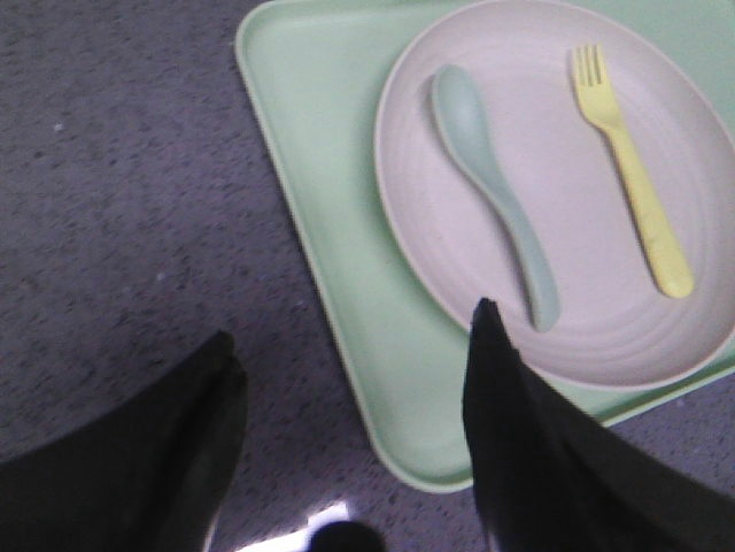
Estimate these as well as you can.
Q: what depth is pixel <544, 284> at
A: 29.0 cm
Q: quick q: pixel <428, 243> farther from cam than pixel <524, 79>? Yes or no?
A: No
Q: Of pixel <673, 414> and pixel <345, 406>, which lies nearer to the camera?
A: Pixel <345, 406>
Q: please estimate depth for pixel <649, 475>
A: 7.2 cm
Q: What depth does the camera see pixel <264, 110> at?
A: 28.9 cm
